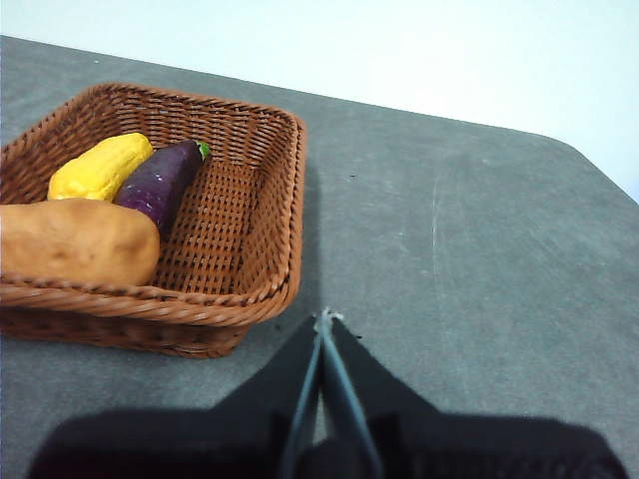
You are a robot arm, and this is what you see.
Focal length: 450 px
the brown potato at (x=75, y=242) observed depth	0.215 m
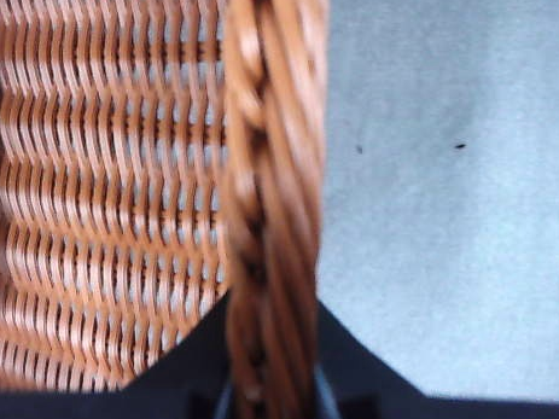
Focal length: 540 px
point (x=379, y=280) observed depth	0.310 m
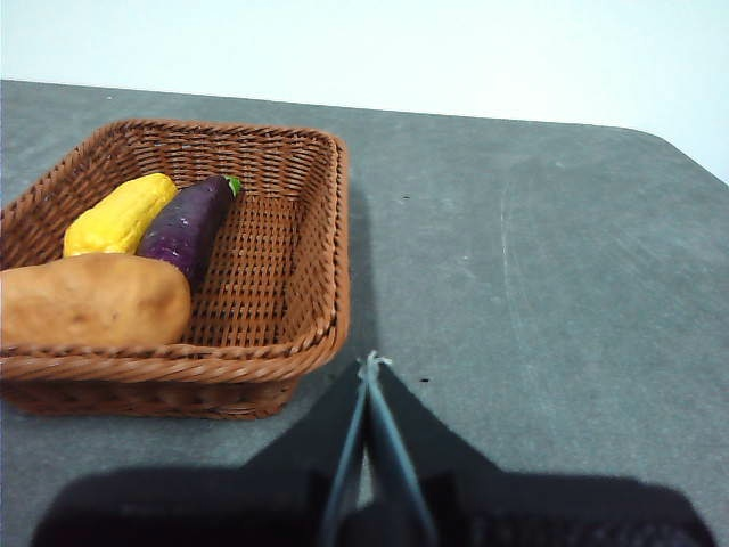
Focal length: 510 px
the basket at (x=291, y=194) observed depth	0.435 m
